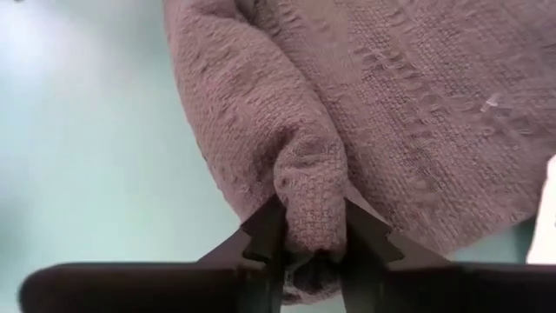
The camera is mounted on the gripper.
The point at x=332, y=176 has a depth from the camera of 8.4 cm.
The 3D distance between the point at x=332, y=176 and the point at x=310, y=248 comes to 2.2 cm.
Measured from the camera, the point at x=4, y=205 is 17.7 cm away.
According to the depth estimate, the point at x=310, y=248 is 7.4 cm from the camera.
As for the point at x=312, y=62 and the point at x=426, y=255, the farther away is the point at x=312, y=62.
